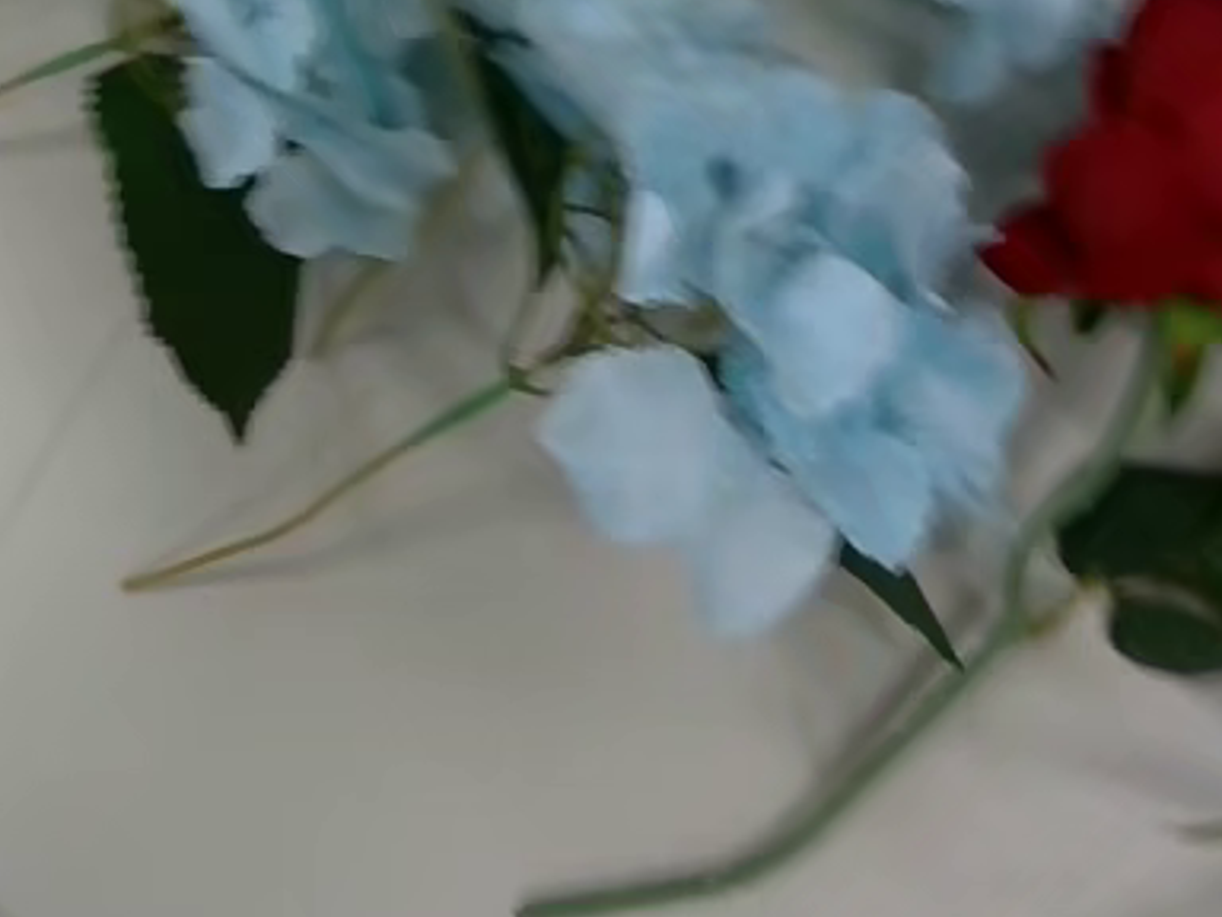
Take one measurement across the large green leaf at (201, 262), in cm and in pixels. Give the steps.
Physical span ≈ 8.5 cm
Opposite edges: (93, 95), (275, 375)
Span in the image = √((275 − 93)² + (375 − 95)²) = 334 px
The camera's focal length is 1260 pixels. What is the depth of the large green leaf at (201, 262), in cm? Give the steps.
Depth = focal length × physical span ÷ span in the image = 1260 × 8.5 ÷ 334 = 32.1 cm
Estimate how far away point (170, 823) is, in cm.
38.9
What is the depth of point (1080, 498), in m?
0.299
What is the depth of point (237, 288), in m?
0.328
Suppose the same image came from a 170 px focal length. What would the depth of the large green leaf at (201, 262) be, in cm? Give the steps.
Depth = focal length × physical span ÷ span in the image = 170 × 8.5 ÷ 334 = 4.3 cm
